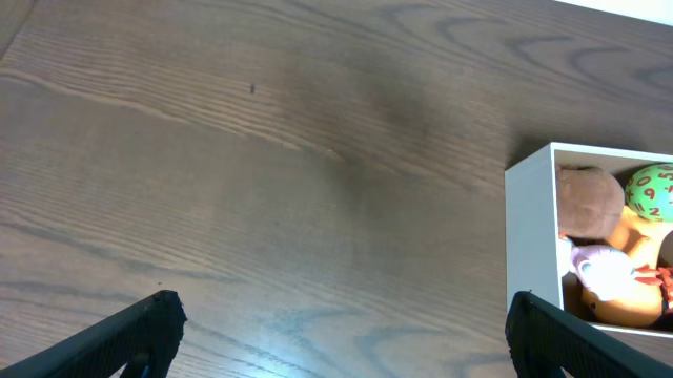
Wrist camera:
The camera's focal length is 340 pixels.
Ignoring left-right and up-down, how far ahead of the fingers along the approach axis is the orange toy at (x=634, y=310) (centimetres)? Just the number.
19.9
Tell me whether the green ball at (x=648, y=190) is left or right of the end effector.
right
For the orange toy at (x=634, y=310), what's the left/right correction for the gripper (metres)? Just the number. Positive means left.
-0.318
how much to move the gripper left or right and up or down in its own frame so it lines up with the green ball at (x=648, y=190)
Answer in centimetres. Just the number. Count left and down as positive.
-33.6, 9.0
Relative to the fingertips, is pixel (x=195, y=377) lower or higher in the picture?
lower
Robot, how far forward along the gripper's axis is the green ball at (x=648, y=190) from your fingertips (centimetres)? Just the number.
25.9
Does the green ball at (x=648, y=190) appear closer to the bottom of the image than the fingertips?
no
